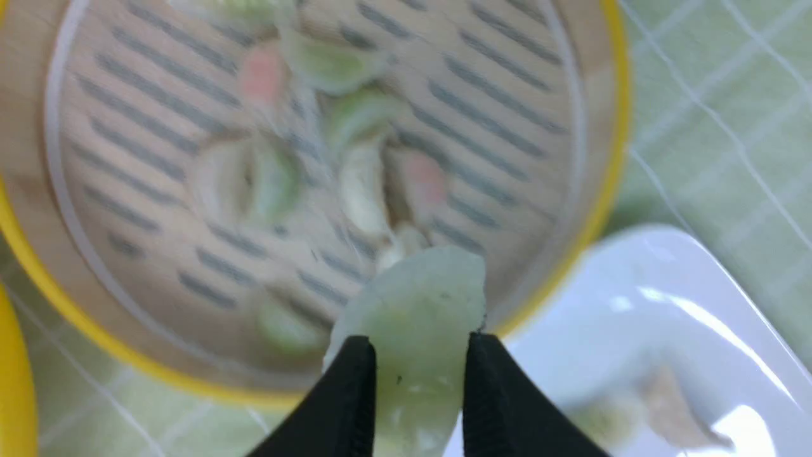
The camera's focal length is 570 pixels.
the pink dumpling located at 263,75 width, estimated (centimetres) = 2
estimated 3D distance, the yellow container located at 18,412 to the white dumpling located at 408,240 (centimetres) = 16
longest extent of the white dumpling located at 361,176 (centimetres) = 4
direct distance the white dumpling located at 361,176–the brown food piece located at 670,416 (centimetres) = 20
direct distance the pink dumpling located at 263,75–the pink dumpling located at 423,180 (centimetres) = 8
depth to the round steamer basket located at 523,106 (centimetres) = 27
